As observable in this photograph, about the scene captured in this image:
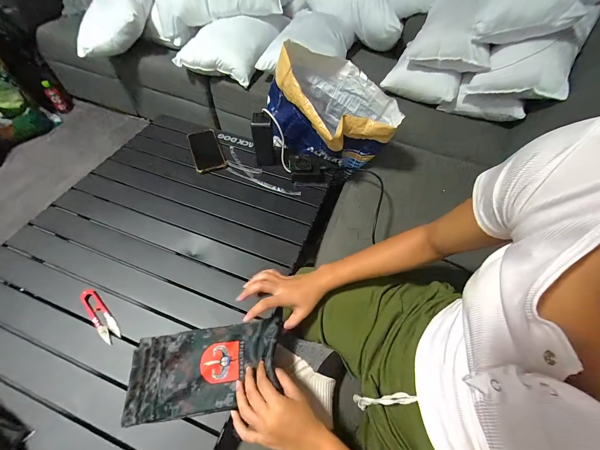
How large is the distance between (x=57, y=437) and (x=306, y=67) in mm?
891

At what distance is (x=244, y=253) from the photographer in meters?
0.557

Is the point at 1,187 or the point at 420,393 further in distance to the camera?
the point at 1,187

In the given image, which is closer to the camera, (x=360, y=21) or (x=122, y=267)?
(x=122, y=267)

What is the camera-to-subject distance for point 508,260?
23.6 centimetres

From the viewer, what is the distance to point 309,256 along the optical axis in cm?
64.6

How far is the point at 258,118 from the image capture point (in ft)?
2.061

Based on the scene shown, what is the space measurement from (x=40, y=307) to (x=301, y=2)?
1.420 m

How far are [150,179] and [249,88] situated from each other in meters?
0.581

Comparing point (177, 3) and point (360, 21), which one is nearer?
point (177, 3)

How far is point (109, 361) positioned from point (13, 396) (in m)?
0.137

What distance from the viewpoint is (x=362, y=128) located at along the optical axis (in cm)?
63.4

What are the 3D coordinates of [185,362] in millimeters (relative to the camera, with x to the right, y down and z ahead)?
(-191, 229, 426)

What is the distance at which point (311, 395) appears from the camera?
434mm

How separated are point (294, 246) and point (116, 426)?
16.16 inches

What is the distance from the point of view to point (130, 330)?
0.461 m

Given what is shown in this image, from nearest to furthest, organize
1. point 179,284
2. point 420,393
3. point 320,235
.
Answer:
1. point 420,393
2. point 179,284
3. point 320,235

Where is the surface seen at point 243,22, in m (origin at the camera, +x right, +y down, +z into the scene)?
(-0.228, -0.816, 1.030)

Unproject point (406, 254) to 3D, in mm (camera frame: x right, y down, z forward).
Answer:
(184, 51, 439)

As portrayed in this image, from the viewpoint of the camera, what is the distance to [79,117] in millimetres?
1518

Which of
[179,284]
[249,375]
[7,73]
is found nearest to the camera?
[249,375]

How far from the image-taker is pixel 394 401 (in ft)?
1.155

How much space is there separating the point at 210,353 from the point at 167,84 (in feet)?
4.080
